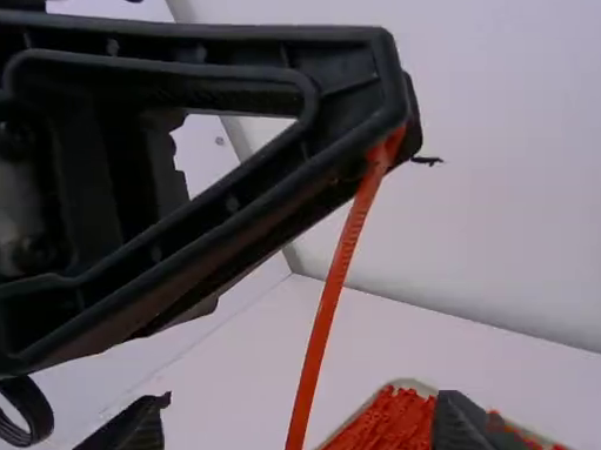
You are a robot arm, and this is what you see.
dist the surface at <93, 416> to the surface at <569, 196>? ~749 mm
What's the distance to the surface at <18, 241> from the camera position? It's about 79 mm away.
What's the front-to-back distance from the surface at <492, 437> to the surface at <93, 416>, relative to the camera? It's 666 mm farther away.
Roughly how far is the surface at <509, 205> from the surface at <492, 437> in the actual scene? Around 483 mm, point to point.
